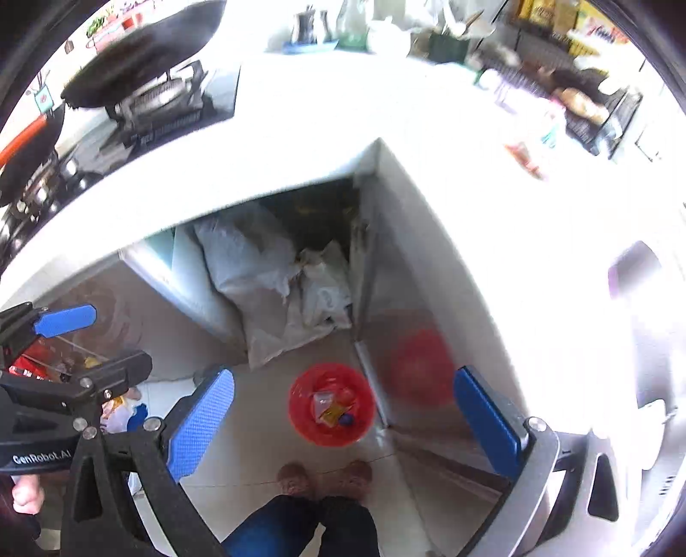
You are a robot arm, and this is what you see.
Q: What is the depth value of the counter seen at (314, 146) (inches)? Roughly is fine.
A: The counter seen at (314, 146) sits about 8 inches away.
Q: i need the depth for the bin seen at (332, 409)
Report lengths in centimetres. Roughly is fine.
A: The camera is 73 centimetres from the bin seen at (332, 409).
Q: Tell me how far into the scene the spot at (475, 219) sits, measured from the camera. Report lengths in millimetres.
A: Roughly 145 millimetres.
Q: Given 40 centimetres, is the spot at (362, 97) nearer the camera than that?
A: yes
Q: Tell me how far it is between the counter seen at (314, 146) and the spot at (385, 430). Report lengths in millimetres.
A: Roughly 839 millimetres in a straight line.
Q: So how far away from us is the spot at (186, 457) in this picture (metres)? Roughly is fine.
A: 0.06 metres or so.
